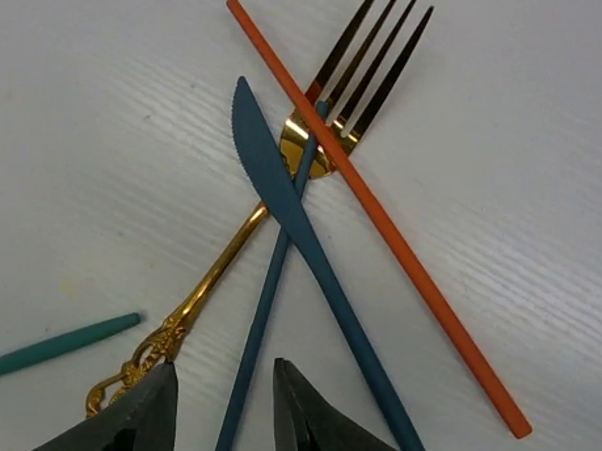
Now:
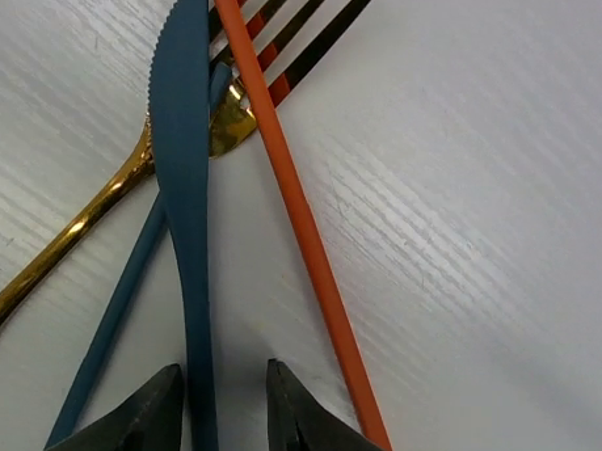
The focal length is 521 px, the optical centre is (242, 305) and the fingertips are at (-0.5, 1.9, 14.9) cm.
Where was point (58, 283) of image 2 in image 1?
[229, 283]
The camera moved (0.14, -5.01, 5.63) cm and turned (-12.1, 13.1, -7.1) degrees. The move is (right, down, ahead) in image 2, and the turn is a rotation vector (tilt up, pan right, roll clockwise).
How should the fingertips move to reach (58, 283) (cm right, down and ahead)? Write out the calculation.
Match in image 1: (229, 283)
Lens distortion: small
Corrected for the turn = (229, 283) rotated by (12.1, -13.1, 7.1) degrees = (115, 158)
Shift in y = 158 - 283 = -125 px
Pixels from centre = 158 - 305 = -147 px
Depth = (focal length × move down - pixels from centre × move ahead) / shift = (521 × (-5.01) - (-147) × 5.63) / (-125) = (-2610.21 - (-827.61)) / (-125) = -1782.6 / (-125) = 14.3 cm
Right of the camera = (x - centre x) × depth / focal length = (58 - 242) × 14.3 / 521 = -5.1 cm
Down from the camera = (y - centre y) × depth / focal length = (283 - 305) × 14.3 / 521 = -0.6 cm
Offset = (right, down, depth) - fingertips = (-5.1, -0.6, 14.3) - (-0.5, 1.9, 14.9) = (-4.6, -2.5, -0.6) cm
Between the fingers? no
